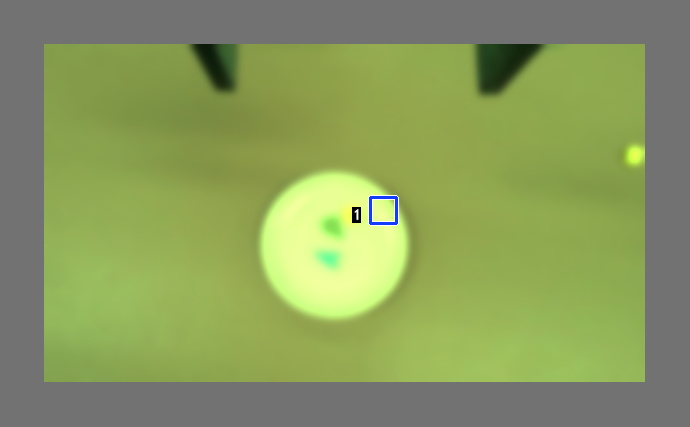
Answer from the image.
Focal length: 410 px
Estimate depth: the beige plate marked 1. 571 mm
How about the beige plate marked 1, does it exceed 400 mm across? no
